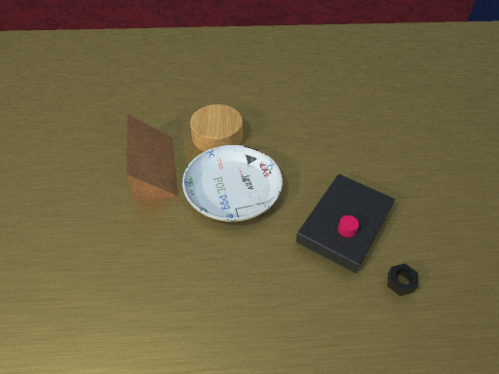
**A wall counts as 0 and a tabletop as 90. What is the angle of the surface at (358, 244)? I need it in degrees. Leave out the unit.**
90

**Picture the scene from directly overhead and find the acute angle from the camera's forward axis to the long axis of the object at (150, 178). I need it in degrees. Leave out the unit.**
11

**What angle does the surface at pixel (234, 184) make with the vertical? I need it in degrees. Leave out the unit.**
90

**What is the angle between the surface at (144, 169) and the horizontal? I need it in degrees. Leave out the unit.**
44

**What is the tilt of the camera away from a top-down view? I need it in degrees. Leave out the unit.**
41

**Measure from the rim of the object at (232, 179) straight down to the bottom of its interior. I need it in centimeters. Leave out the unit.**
1

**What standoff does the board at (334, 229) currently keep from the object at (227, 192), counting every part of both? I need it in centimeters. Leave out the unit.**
3

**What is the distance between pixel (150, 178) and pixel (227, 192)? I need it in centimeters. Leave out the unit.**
7

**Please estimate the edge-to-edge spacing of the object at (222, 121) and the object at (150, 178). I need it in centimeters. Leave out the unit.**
2

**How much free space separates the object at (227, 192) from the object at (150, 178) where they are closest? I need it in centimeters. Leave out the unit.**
1

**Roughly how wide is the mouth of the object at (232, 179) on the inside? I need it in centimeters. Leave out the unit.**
8

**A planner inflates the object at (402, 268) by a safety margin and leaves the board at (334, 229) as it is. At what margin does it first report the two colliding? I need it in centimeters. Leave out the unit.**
2

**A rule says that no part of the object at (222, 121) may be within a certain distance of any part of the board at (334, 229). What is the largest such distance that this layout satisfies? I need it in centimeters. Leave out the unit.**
10

